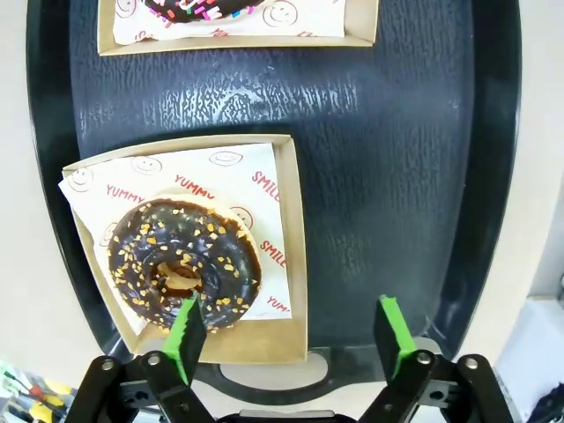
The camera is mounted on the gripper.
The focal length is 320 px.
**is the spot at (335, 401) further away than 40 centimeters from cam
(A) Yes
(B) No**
B

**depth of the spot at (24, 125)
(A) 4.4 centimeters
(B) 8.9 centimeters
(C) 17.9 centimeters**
C

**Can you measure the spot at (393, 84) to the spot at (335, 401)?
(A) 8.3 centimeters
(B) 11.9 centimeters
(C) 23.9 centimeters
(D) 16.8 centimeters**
C

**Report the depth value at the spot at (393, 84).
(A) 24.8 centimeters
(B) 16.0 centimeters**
B

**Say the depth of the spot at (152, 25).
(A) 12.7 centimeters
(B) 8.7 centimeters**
A

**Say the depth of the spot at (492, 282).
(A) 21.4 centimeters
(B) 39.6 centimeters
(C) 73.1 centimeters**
A

